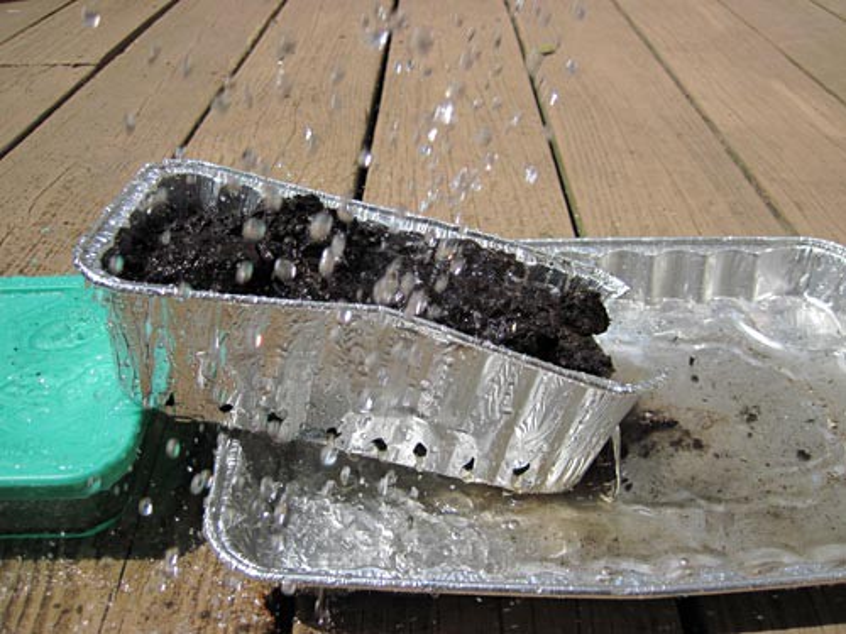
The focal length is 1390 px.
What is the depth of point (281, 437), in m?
0.52
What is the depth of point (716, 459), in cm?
53.1
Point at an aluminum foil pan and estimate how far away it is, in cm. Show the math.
Position in the image: (351, 359)
Edges: (76, 262), (609, 435)
Span in pixels = √((609 − 76)² + (435 − 262)²) = 560 px
Actual span ≈ 20.0 cm
Distance from the camera = focal length × actual span / span in pixels = 1390 × 20.0 / 560 = 49.6 cm
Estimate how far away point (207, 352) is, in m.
0.50
